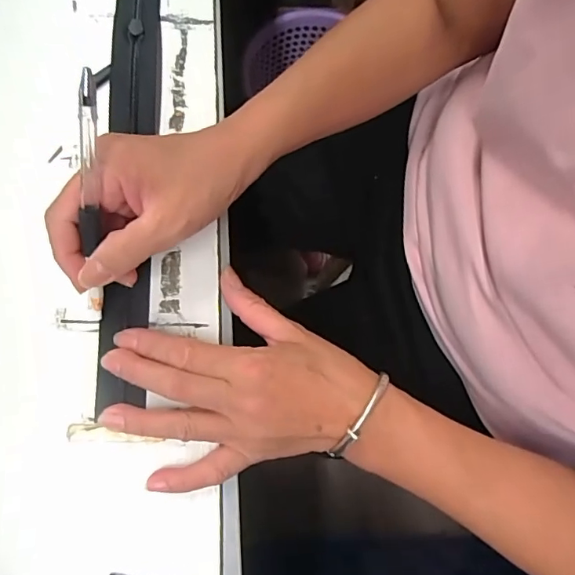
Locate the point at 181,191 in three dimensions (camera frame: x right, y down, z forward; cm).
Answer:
(-6.0, -5.2, 26.7)

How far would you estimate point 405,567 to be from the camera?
0.836m

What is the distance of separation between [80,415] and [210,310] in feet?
0.342

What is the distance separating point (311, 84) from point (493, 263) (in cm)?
16.0

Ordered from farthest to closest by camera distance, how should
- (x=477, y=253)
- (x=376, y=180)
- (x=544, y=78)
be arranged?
(x=376, y=180)
(x=477, y=253)
(x=544, y=78)

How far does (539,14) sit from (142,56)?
0.247 m

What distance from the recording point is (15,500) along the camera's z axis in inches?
10.75

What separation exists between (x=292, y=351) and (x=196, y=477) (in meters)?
0.094

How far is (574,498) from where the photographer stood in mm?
317

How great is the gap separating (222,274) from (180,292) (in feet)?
0.099

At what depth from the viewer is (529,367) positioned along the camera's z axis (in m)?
0.337

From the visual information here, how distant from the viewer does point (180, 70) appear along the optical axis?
35.7 centimetres

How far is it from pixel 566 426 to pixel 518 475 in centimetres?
5.5

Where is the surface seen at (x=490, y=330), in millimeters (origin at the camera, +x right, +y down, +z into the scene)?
(136, 30, 352)

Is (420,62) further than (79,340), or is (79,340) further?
(420,62)

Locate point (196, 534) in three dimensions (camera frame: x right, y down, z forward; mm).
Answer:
(-56, 150, 288)

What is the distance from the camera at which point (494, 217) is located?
31.6cm

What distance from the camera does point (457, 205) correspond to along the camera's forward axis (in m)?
0.366

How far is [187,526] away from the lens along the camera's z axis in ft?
0.942

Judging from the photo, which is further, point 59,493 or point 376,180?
point 376,180

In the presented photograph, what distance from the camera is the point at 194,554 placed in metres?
0.285

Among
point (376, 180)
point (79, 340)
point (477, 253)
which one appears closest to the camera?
point (79, 340)

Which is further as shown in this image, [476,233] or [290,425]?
[476,233]
